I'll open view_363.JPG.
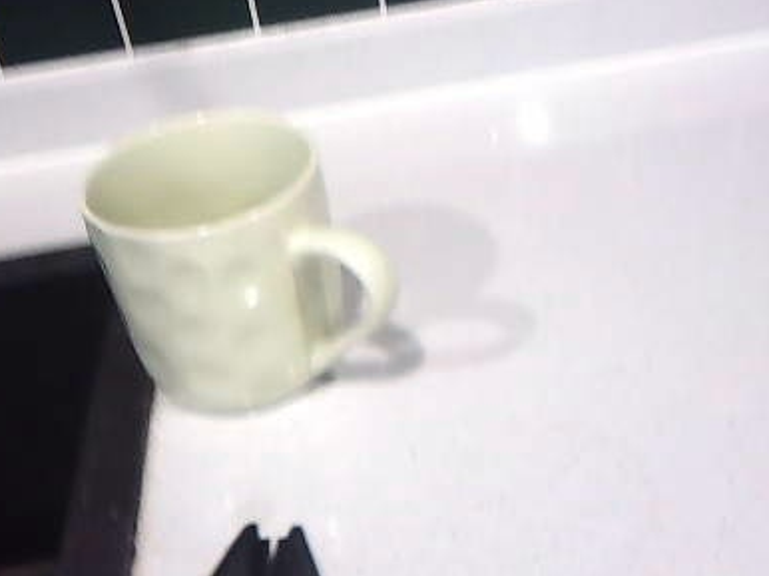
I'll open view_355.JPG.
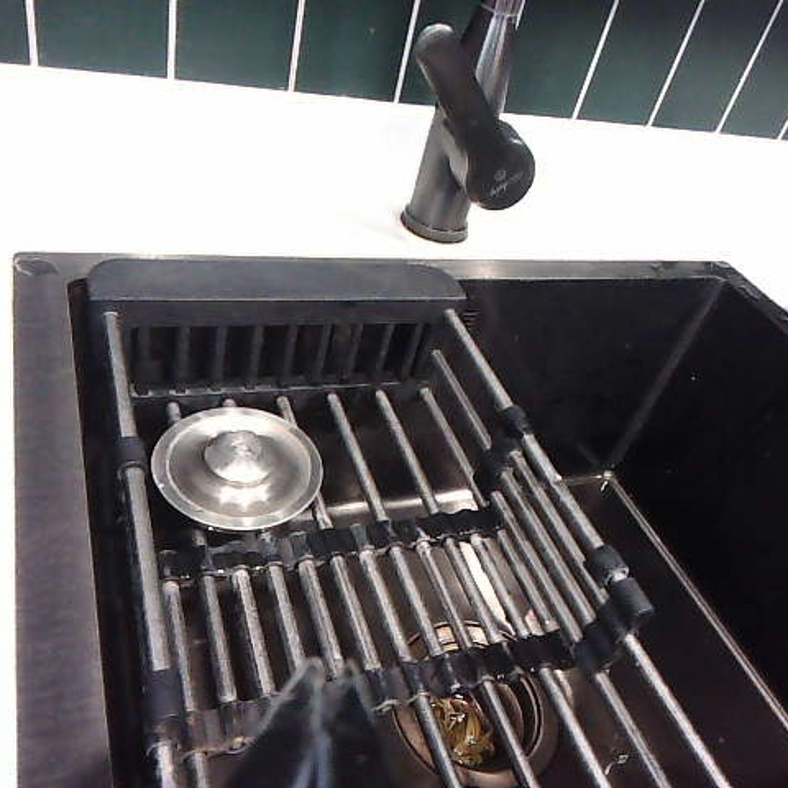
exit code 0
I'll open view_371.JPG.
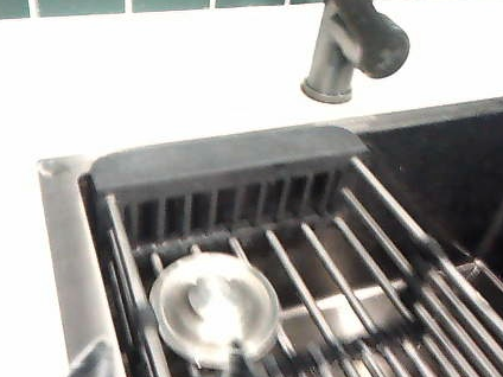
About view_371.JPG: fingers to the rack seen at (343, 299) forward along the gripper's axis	23 centimeters.
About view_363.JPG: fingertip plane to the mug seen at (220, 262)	19 centimeters.
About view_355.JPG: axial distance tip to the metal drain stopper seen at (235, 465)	25 centimeters.
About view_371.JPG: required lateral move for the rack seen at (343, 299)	Right.
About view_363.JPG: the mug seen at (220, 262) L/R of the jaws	Left.
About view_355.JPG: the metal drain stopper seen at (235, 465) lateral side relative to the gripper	Left.
